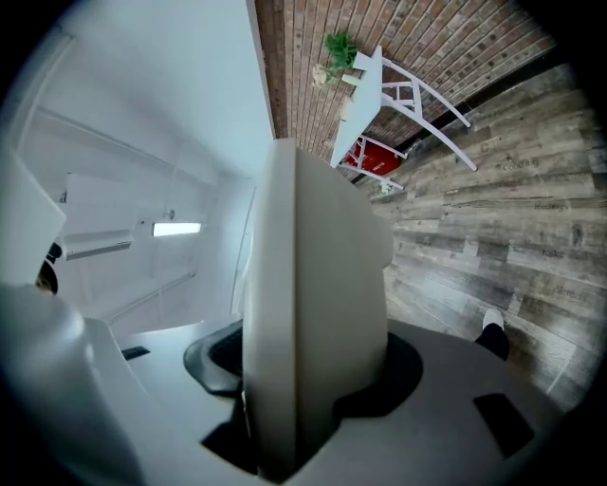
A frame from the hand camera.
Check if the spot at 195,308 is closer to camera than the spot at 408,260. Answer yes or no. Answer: No
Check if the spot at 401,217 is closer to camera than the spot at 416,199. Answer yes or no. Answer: No
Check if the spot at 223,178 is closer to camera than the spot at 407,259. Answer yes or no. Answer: No
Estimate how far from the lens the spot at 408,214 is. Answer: 41.0in
